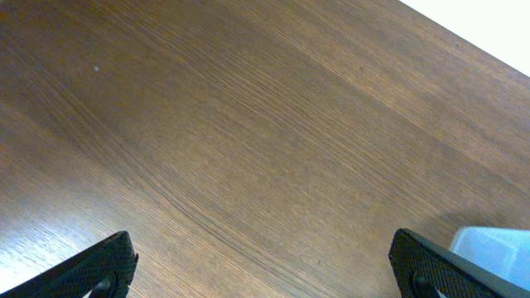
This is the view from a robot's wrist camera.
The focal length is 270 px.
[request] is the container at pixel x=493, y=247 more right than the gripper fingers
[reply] Yes.
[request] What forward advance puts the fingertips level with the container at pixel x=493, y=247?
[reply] 178 millimeters.
